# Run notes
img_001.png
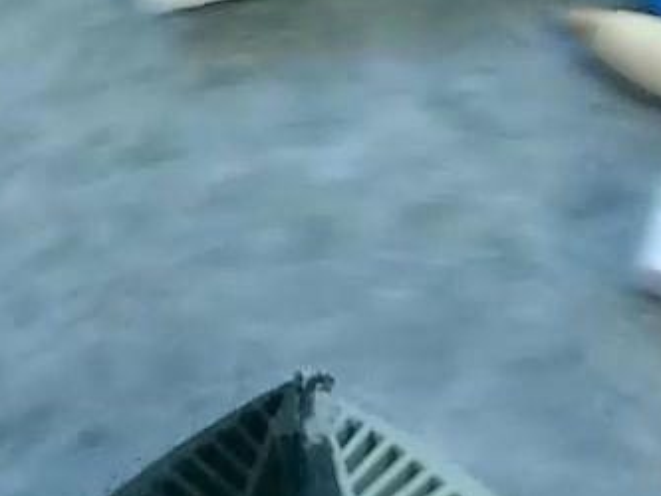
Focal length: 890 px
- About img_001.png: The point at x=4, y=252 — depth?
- 15.9 centimeters
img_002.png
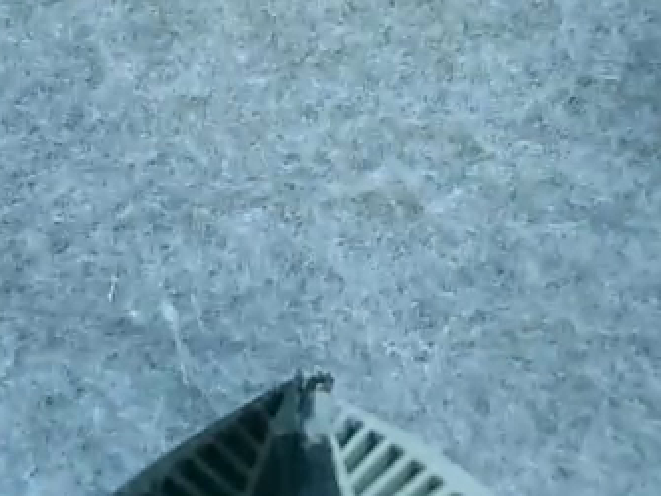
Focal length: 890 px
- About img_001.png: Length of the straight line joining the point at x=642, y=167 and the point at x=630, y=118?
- 0.9 centimeters
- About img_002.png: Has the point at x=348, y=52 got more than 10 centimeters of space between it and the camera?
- yes
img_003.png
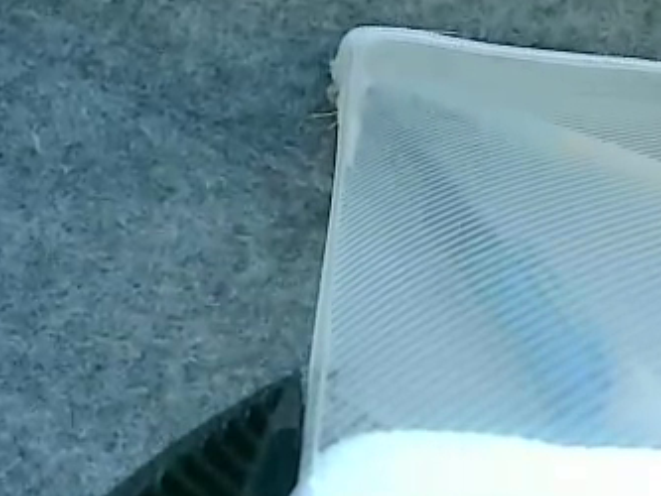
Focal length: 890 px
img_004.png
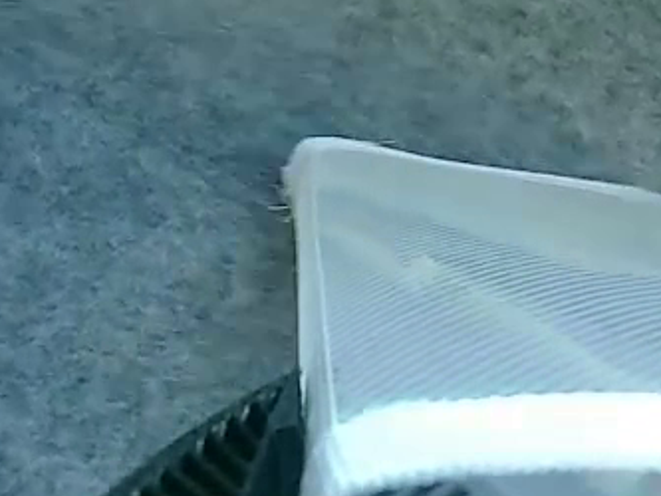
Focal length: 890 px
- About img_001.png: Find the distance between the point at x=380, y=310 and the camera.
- 14.8 centimeters
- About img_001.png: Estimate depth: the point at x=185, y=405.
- 14.8 centimeters
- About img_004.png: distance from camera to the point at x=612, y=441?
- 10.8 centimeters
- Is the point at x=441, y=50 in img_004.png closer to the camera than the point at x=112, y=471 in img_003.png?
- no
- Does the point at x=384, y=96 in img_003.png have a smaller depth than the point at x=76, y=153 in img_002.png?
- no
